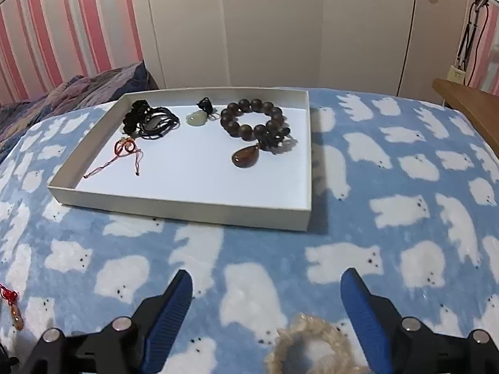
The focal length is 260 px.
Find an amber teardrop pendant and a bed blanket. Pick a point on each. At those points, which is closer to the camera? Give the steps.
Amber teardrop pendant: pixel (243, 157), depth: about 31.1 cm
Bed blanket: pixel (417, 205), depth: about 26.9 cm
Compare the depths: 26.9 < 31.1
Closer: bed blanket
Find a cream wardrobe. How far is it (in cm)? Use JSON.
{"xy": [303, 3], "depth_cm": 82.1}
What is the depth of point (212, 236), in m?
0.253
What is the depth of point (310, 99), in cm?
42.3
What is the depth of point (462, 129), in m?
0.379
